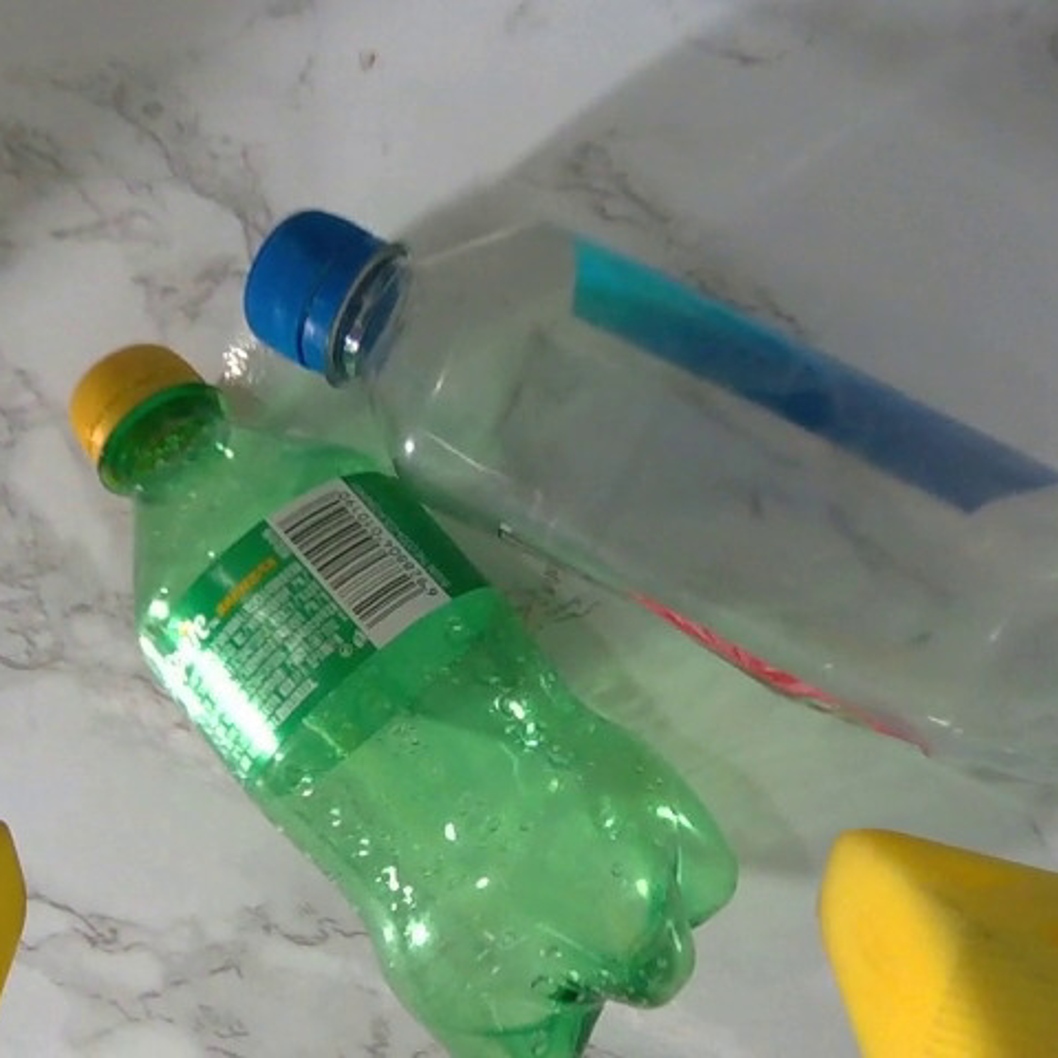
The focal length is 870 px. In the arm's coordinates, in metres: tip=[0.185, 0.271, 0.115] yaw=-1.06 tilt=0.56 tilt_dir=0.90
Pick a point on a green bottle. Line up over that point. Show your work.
Green bottle: at (527, 865)
Going straight down, the gripper lands at: (490, 785)
Offset right in the picture: about 0.006 m
Offset up in the picture: about -0.012 m
Picture right, in the arm's axes = (cos(yaw), sin(yaw)) = (cos(-1.06), sin(-1.06)) = (0.489, -0.872)
Picture up, in the arm's axes = (-sin(yaw), cos(yaw)) = (0.872, 0.489)
Move = offset right * picture right + offset up * picture up = 0.006 * (0.489, -0.872) + (-0.012) * (0.872, 0.489) = (-0.008, -0.011) m
New position = tip + move = (0.185, 0.271) + (-0.008, -0.011) = (0.177, 0.260) m
Length of the move = sqrt((-0.008)^2 + (-0.011)^2) = 0.014 m
Lined up already (within 0.02 m)? 0.014 < 0.02, so yes
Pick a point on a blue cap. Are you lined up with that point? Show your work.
Blue cap: at (307, 270)
Going straight down, the gripper lands at: (490, 785)
Offset right in the picture: about -0.037 m
Offset up in the picture: about 0.092 m
Picture right, in the arm's axes = (cos(yaw), sin(yaw)) = (cos(-1.06), sin(-1.06)) = (0.489, -0.872)
Picture up, in the arm's axes = (-sin(yaw), cos(yaw)) = (0.872, 0.489)
Move = offset right * picture right + offset up * picture up = -0.037 * (0.489, -0.872) + 0.092 * (0.872, 0.489) = (0.062, 0.077) m
New position = tip + move = (0.185, 0.271) + (0.062, 0.077) = (0.247, 0.348) m
Length of the move = sqrt(0.062^2 + 0.077^2) = 0.099 m
Lined up (within 0.02 m)? 0.099 >= 0.02, so no
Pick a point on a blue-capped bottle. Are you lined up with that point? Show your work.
Blue-capped bottle: at (580, 406)
Going straight down, the gripper lands at: (490, 785)
Offset right in the picture: about 0.014 m
Offset up in the picture: about 0.066 m
Picture right, in the arm's axes = (cos(yaw), sin(yaw)) = (cos(-1.06), sin(-1.06)) = (0.489, -0.872)
Picture up, in the arm's axes = (-sin(yaw), cos(yaw)) = (0.872, 0.489)
Move = offset right * picture right + offset up * picture up = 0.014 * (0.489, -0.872) + 0.066 * (0.872, 0.489) = (0.064, 0.020) m
New position = tip + move = (0.185, 0.271) + (0.064, 0.020) = (0.249, 0.291) m
Length of the move = sqrt(0.064^2 + 0.020^2) = 0.067 m
Lined up (within 0.02 m)? 0.067 >= 0.02, so no
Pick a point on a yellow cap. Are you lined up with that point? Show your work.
Yellow cap: at (135, 373)
Going straight down, the gripper lands at: (490, 785)
Offset right in the picture: about -0.079 m
Offset up in the picture: about 0.078 m
Picture right, in the arm's axes = (cos(yaw), sin(yaw)) = (cos(-1.06), sin(-1.06)) = (0.489, -0.872)
Picture up, in the arm's axes = (-sin(yaw), cos(yaw)) = (0.872, 0.489)
Move = offset right * picture right + offset up * picture up = -0.079 * (0.489, -0.872) + 0.078 * (0.872, 0.489) = (0.029, 0.107) m
New position = tip + move = (0.185, 0.271) + (0.029, 0.107) = (0.214, 0.378) m
Length of the move = sqrt(0.029^2 + 0.107^2) = 0.111 m
Lined up (within 0.02 m)? 0.111 >= 0.02, so no
